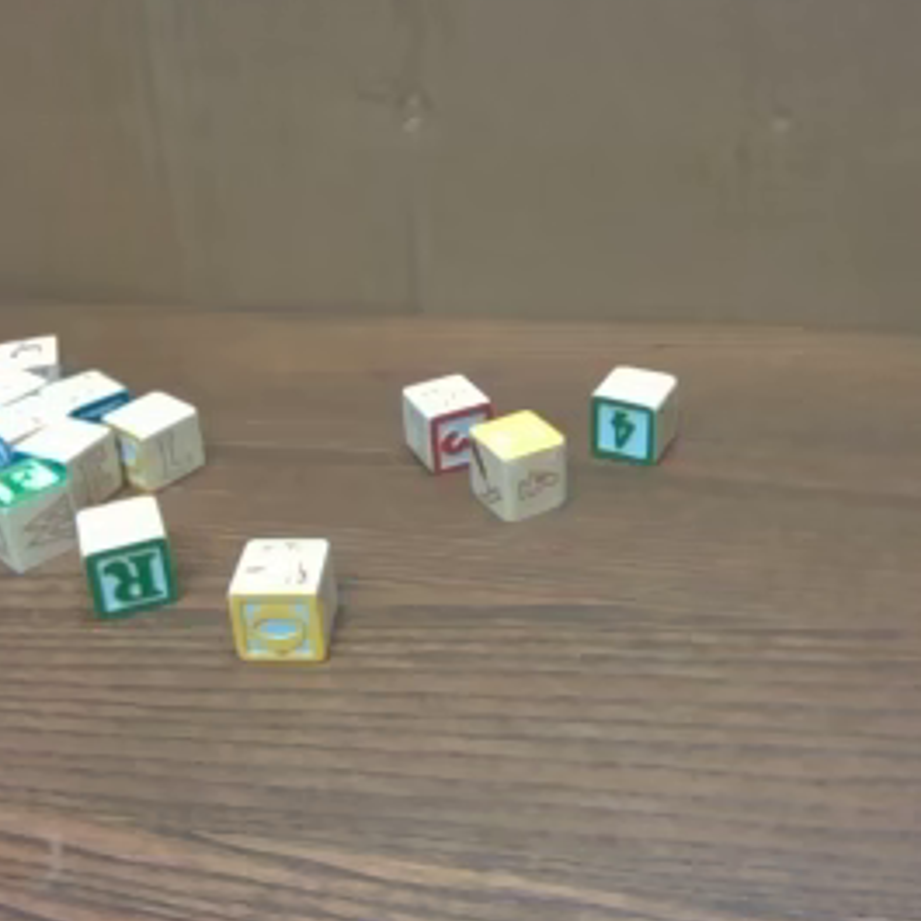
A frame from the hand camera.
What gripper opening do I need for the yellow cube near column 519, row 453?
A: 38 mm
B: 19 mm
A
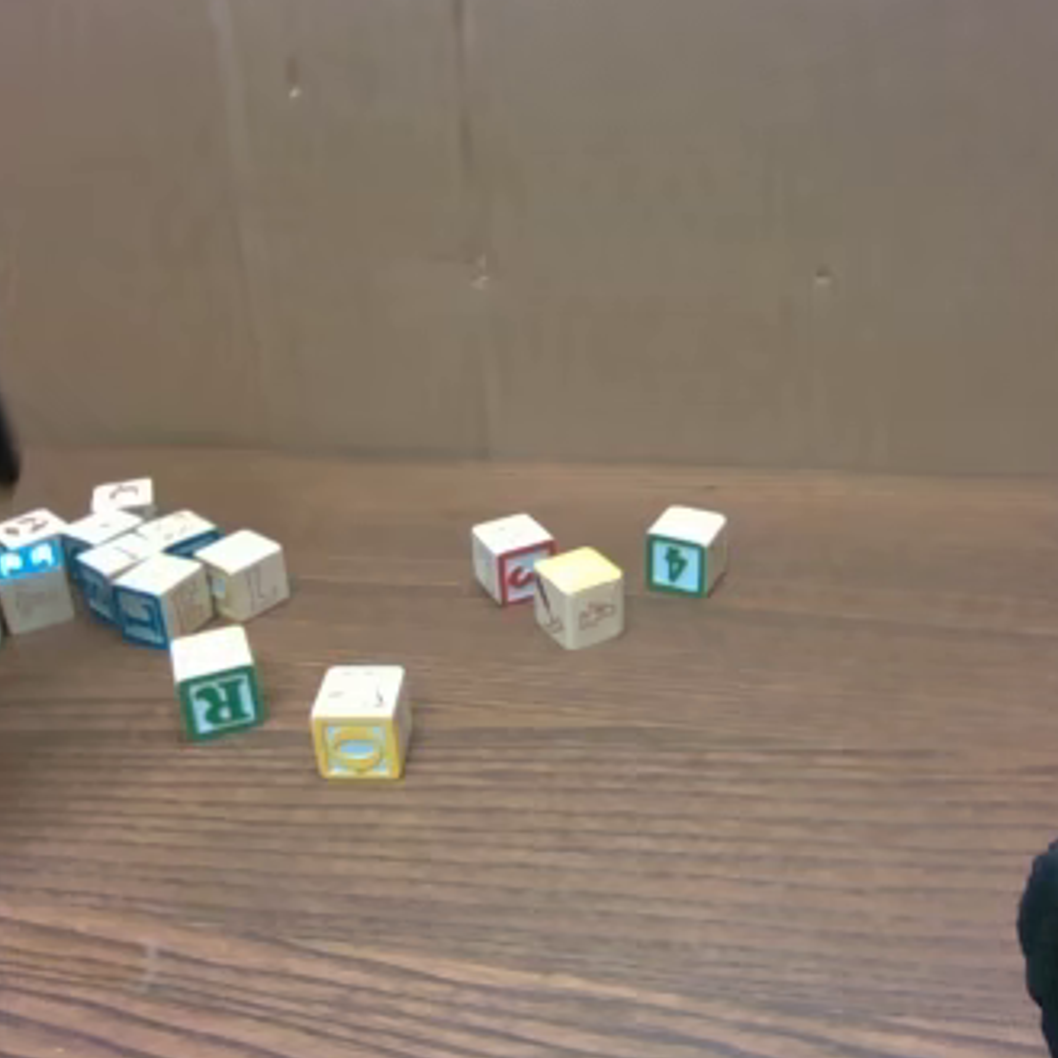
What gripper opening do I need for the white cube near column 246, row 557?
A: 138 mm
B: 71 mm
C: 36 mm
C
